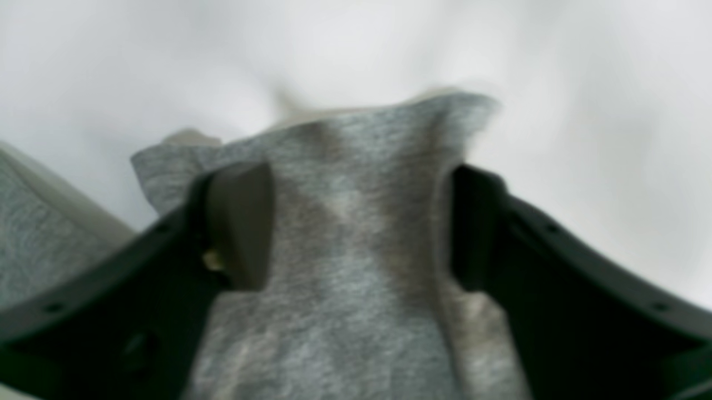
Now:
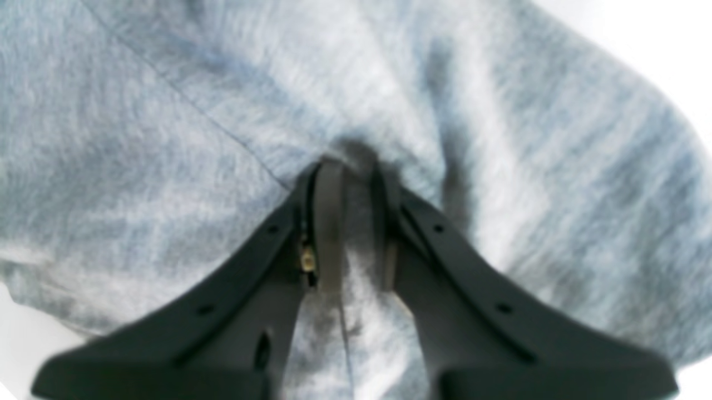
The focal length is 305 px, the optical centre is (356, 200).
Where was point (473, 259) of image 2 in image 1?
on the gripper
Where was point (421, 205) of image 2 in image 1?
on the gripper
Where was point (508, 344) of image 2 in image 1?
on the gripper
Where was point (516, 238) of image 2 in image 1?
out of view
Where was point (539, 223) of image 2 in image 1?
out of view
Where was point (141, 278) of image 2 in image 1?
out of view
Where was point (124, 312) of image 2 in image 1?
out of view
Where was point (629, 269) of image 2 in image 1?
out of view
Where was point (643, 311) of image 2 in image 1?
out of view
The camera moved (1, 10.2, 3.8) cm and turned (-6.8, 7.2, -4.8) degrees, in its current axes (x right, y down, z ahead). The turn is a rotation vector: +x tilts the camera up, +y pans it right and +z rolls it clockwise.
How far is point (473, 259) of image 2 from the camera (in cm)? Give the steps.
Same point in image 1: it moves with the camera, so can't triangulate
Depth by eye ≈ 7.0 cm
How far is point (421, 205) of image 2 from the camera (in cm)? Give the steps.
Same point in image 1: it moves with the camera, so can't triangulate
Depth by eye ≈ 9.1 cm
